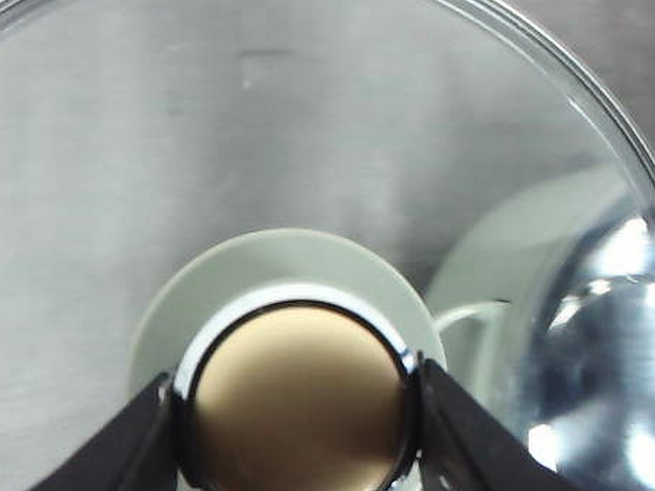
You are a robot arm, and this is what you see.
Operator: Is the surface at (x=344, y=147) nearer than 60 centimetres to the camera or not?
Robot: yep
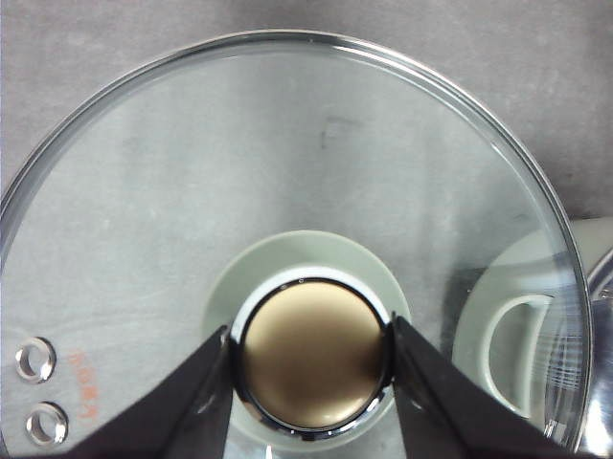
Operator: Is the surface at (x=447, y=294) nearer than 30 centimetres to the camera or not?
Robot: nope
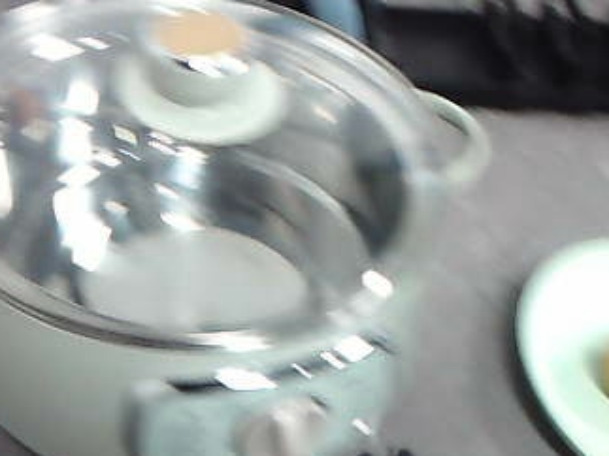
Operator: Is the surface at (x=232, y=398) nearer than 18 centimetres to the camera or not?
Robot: nope
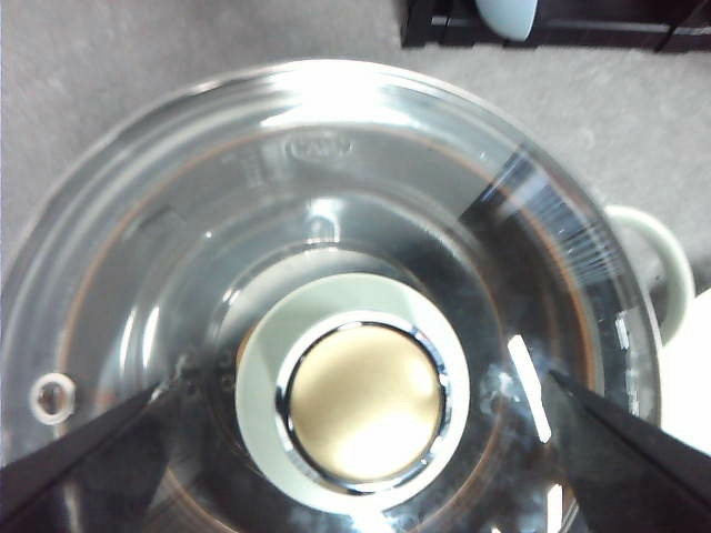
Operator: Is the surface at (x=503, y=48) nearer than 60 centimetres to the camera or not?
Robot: yep
